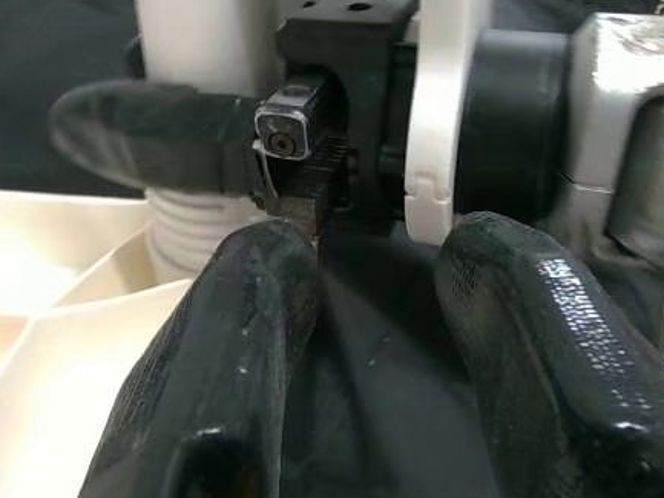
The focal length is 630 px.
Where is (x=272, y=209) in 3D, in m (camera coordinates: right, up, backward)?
(-0.013, 0.009, -0.137)

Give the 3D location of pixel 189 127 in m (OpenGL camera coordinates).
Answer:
(-0.031, 0.027, -0.137)

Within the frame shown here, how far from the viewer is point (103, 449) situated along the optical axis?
0.06m

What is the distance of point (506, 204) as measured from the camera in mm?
132

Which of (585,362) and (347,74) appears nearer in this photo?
(585,362)

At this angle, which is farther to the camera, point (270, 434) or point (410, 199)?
point (410, 199)

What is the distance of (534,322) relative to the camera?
2.64 inches

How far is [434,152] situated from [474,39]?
0.082 feet

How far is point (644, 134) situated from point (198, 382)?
9.3 cm

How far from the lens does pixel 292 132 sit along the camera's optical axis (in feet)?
0.41

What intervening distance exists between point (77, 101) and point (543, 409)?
5.00 inches

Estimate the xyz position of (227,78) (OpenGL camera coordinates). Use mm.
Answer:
(-25, 40, -146)

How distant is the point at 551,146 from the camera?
12.4cm

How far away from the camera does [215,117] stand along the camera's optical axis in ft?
0.44

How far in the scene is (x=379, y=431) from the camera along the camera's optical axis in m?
0.17

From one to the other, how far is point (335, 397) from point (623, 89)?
108 millimetres

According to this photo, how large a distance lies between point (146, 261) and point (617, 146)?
0.437 feet

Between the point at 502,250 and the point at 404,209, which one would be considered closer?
the point at 502,250

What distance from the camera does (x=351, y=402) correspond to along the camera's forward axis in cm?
17.4

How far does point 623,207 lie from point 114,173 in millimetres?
115

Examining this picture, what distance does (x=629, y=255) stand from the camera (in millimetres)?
128
